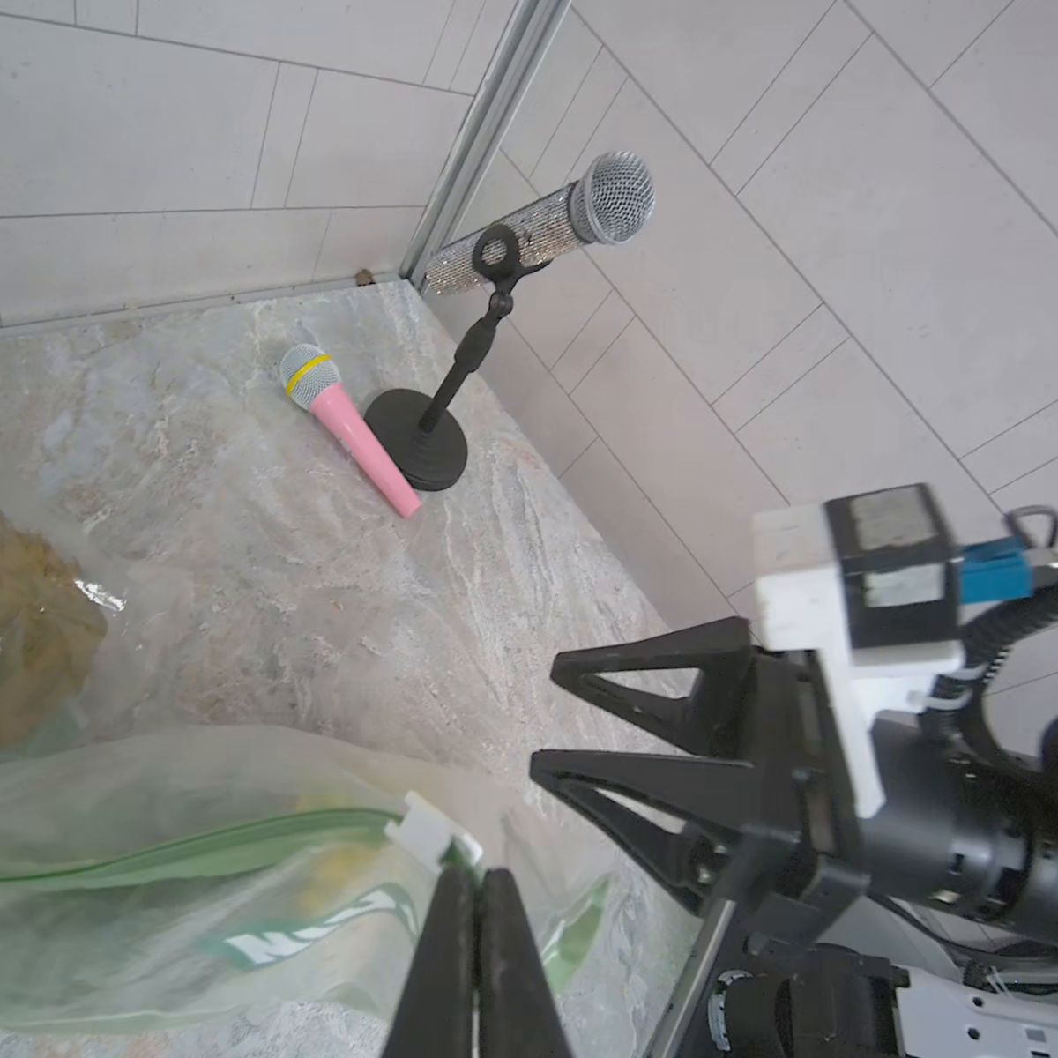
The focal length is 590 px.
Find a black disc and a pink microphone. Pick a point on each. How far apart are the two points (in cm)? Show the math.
Black disc: pixel (428, 457), depth ≈ 59.0 cm
Pink microphone: pixel (310, 376), depth ≈ 52.8 cm
Difference in the image plane ≈ 11.6 cm
Depth difference = 59.0 - 52.8 = 6.2 cm
Straight-line distance = √(difference in the image plane² + depth difference²) = √(11.6² + 6.2²) = 13.2 cm
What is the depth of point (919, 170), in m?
0.463
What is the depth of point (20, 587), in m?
0.286
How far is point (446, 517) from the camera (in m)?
0.588
